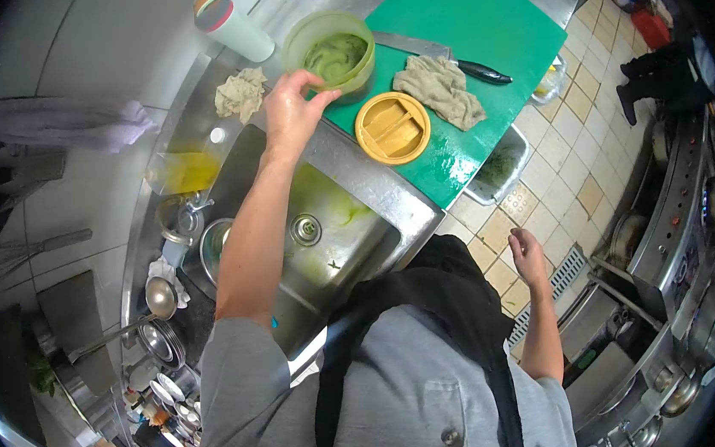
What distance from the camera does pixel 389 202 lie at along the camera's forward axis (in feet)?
1.81

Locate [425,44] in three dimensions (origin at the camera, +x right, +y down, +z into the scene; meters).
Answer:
(0.145, -0.369, 0.438)

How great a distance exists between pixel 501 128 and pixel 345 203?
23.23 inches

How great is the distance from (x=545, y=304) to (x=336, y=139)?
0.56m

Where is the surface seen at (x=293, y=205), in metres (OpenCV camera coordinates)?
(-0.241, -0.067, 0.974)

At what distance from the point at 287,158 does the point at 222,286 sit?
0.18 meters

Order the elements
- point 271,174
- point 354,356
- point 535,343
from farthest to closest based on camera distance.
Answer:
point 535,343
point 271,174
point 354,356

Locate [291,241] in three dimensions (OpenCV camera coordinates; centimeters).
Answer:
(-25.1, 6.9, 98.0)

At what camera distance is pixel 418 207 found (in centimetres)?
54.2

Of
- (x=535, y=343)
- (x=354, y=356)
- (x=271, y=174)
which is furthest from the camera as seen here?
(x=535, y=343)

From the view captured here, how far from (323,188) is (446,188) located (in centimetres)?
54.5

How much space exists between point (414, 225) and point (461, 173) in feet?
0.48

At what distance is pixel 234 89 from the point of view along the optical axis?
507 mm

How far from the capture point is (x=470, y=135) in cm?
46.2

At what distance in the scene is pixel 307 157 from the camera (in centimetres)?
56.7

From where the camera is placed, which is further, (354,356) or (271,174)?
(271,174)

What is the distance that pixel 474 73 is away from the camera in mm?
421

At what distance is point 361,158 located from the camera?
1.782 feet

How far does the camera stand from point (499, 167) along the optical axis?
2.738 ft

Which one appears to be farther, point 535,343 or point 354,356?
point 535,343

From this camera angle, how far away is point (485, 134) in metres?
0.46

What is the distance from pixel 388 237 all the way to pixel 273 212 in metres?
0.61
